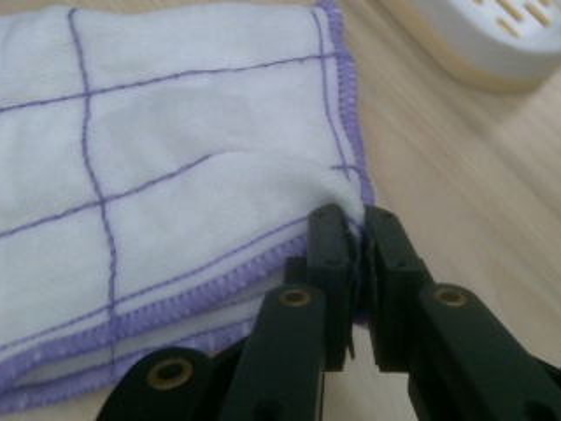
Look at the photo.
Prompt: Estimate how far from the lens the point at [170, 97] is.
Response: 12.9 centimetres

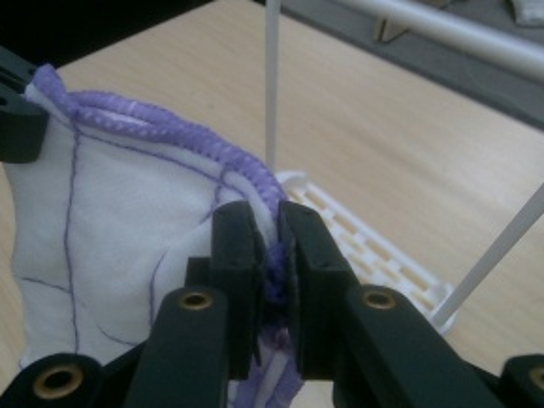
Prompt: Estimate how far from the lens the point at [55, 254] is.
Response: 11.7 centimetres

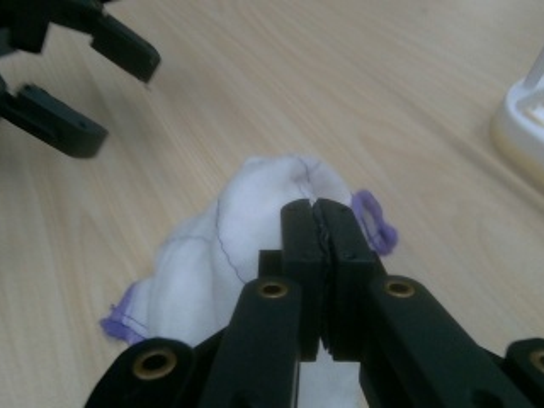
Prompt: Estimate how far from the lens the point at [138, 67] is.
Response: 23.5 centimetres

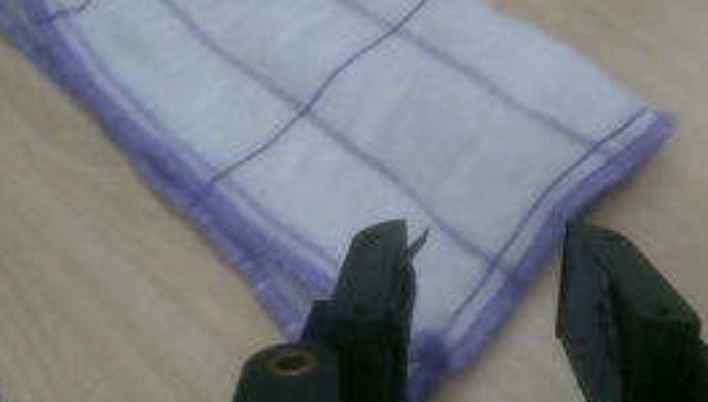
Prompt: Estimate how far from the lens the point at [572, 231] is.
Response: 9.5 centimetres

